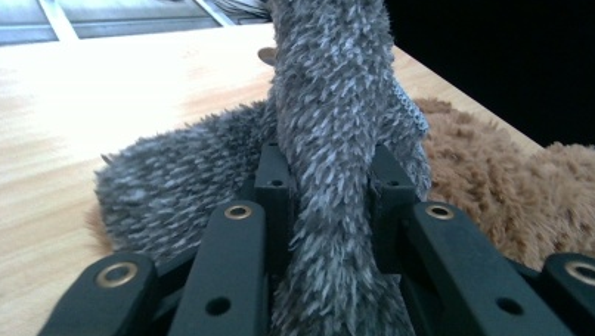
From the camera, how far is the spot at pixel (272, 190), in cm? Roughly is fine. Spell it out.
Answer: eight centimetres
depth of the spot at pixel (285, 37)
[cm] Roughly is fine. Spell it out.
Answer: ten centimetres
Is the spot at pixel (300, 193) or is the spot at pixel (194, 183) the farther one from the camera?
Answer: the spot at pixel (194, 183)
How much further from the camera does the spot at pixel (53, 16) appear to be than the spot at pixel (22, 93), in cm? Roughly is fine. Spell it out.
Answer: one hundred fourteen centimetres
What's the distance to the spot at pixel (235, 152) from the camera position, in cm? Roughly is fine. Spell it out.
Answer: thirteen centimetres
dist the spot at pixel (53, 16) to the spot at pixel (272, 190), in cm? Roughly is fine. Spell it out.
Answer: one hundred eighty-three centimetres
